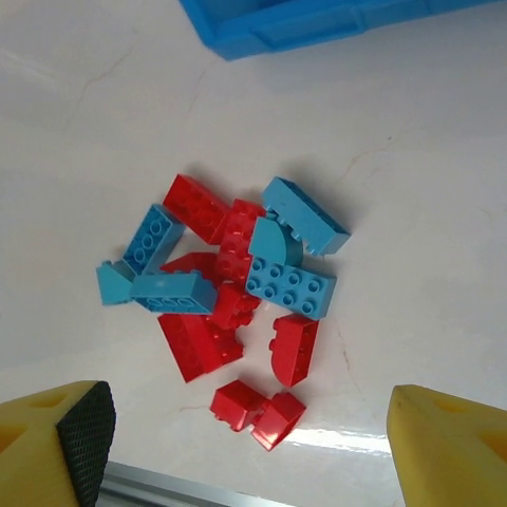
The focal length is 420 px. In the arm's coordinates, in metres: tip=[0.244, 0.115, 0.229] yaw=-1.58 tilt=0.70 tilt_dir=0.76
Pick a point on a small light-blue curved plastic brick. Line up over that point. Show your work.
Small light-blue curved plastic brick: at (271, 243)
Going straight down, the gripper lands at: (410, 309)
Gap right in the picture ~ -0.090 m
Gap up in the picture ~ 0.044 m
Picture right, in the arm's axes = (cos(yaw), sin(yaw)) = (cos(-1.58), sin(-1.58)) = (-0.009, -1.000)
Picture up, in the arm's axes = (-sin(yaw), cos(yaw)) = (1.000, -0.009)
Move = gap right * picture right + gap up * picture up = -0.090 * (-0.009, -1.000) + 0.044 * (1.000, -0.009) = (0.045, 0.090) m
Target = tip + move = (0.244, 0.115) + (0.045, 0.090) = (0.289, 0.205) m
Length of the move = sqrt(0.045**2 + 0.090**2) = 0.101 m
Already lined up (within 0.02 m)? 0.101 >= 0.02, so no
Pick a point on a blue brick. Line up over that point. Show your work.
Blue brick: at (302, 290)
Going straight down, the gripper lands at: (410, 309)
Gap right in the picture ~ -0.071 m
Gap up in the picture ~ 0.010 m
Picture right, in the arm's axes = (cos(yaw), sin(yaw)) = (cos(-1.58), sin(-1.58)) = (-0.009, -1.000)
Picture up, in the arm's axes = (-sin(yaw), cos(yaw)) = (1.000, -0.009)
Move = gap right * picture right + gap up * picture up = -0.071 * (-0.009, -1.000) + 0.010 * (1.000, -0.009) = (0.011, 0.071) m
Target = tip + move = (0.244, 0.115) + (0.011, 0.071) = (0.255, 0.186) m
Length of the move = sqrt(0.011**2 + 0.071**2) = 0.072 m
Already lined up (within 0.02 m)? 0.072 >= 0.02, so no
